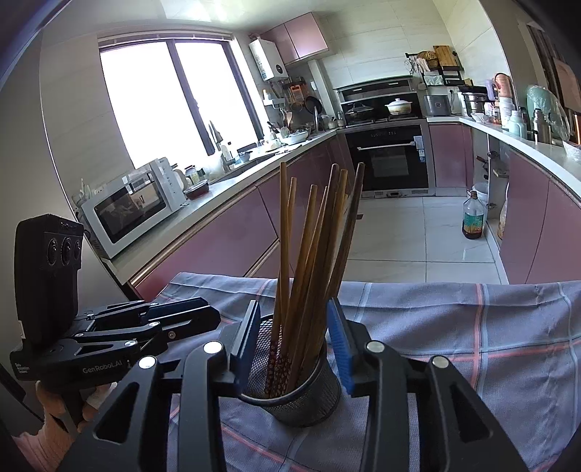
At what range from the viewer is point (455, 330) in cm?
19.6

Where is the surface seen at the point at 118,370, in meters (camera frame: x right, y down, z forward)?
(-0.089, 0.061, 0.076)

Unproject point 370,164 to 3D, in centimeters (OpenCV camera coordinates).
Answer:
(79.1, -87.7, 202.7)

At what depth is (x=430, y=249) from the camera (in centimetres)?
133.6

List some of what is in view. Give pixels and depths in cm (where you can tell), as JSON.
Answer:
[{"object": "black metal mesh holder", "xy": [309, 396]}, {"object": "cabinet fronts", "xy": [225, 240], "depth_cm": 88.8}]

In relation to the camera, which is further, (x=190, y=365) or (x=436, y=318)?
(x=436, y=318)

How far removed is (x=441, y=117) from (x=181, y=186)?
213.1 centimetres

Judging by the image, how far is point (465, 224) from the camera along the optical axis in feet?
4.062

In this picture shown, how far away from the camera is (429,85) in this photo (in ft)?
4.999

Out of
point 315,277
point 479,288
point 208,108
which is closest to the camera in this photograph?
point 315,277

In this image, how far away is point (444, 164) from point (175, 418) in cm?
237.8

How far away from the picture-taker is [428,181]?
1.821 meters

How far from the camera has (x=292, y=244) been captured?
1.322 m

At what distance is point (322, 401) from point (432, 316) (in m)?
0.160

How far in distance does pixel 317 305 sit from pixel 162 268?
674 millimetres

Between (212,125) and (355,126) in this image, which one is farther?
(355,126)

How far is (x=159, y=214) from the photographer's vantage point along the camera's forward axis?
786mm

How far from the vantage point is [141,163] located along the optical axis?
3.578 ft
